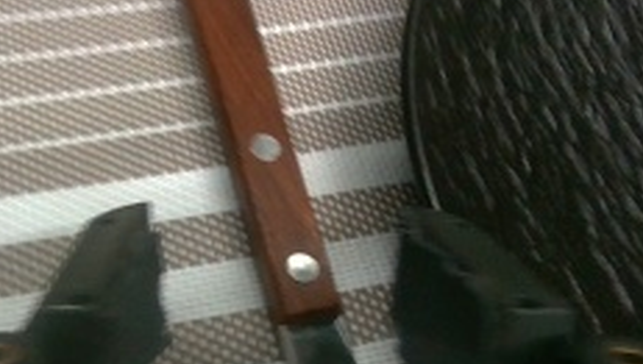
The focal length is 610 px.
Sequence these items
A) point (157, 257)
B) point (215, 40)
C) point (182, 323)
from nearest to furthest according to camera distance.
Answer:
point (157, 257)
point (182, 323)
point (215, 40)

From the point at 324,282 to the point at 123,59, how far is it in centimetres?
7.4

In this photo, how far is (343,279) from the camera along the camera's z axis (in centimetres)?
12.8

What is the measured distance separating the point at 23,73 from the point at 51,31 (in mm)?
14

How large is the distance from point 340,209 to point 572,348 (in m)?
0.07

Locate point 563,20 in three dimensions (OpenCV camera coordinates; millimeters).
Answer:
(56, -38, 159)

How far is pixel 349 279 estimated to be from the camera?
0.13 m

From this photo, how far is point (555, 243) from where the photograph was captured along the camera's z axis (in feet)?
0.42

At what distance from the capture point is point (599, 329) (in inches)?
4.23

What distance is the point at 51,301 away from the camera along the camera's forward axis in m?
0.07

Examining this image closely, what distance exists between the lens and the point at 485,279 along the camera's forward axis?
82 mm

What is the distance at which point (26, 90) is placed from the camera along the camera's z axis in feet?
0.44

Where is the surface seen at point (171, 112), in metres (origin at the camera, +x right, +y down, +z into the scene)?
(-0.035, -0.016, 0.139)

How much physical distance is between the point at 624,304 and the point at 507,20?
68 millimetres

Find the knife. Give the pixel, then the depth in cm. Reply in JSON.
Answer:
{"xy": [271, 198], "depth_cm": 12.3}

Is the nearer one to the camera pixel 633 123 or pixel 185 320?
pixel 185 320

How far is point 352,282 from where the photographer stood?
0.419ft

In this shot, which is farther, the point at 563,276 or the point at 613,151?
the point at 613,151

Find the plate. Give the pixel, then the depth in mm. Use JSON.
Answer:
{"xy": [633, 109], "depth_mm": 154}
